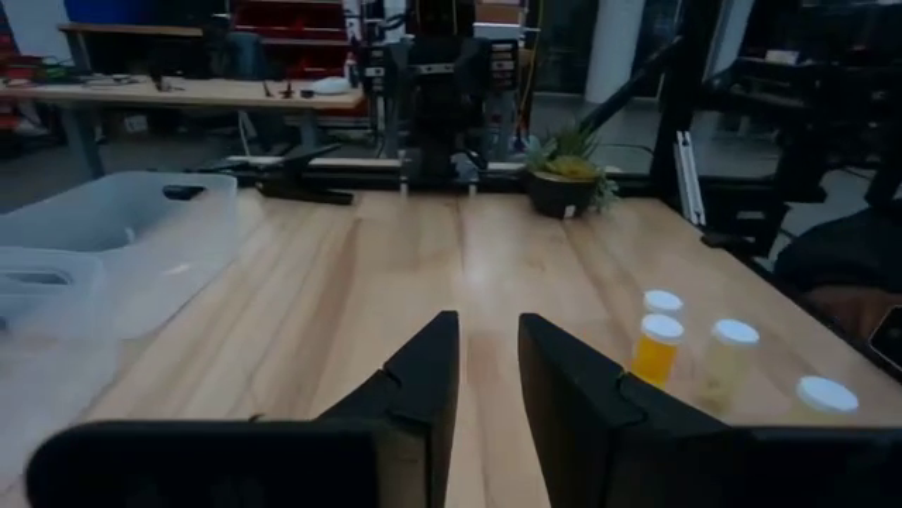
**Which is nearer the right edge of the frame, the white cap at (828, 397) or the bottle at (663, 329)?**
the white cap

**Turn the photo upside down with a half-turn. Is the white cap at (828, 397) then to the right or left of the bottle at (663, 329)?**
left

